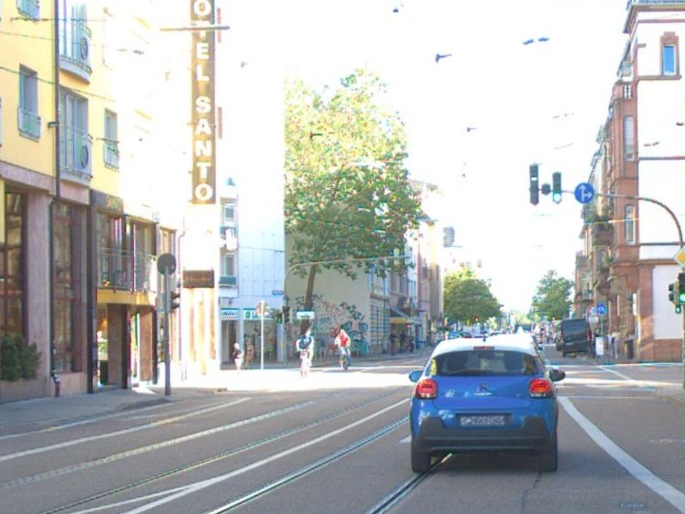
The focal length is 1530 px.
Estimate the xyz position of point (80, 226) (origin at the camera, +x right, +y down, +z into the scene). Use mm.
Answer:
(-7020, -752, 42779)

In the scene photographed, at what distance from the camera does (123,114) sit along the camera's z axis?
4630cm

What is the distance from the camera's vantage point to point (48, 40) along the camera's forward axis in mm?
39560

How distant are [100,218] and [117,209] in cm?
54

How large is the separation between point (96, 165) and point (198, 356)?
14537 millimetres

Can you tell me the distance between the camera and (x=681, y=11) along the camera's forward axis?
75.2 meters

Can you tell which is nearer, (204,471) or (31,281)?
(204,471)

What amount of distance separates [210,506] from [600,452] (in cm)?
718

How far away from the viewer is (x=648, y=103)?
75226 millimetres

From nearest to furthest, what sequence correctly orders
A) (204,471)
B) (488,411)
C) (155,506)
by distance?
1. (155,506)
2. (488,411)
3. (204,471)

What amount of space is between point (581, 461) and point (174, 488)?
5.28 meters

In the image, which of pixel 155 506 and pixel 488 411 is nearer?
pixel 155 506

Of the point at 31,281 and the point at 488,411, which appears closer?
the point at 488,411

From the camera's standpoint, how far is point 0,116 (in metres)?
35.5

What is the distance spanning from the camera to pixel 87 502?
51.2 feet

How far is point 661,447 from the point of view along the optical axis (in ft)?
69.0

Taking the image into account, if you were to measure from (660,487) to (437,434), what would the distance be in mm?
2559

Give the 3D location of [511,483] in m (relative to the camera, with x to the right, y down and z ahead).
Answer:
(1.78, 2.29, 16.10)

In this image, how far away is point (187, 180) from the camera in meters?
53.7

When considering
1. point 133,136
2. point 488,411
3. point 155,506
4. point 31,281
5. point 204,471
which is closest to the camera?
point 155,506

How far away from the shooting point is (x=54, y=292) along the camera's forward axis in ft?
130

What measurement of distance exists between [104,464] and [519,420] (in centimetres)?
637

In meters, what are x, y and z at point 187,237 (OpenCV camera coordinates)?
(-5.22, -0.61, 53.48)
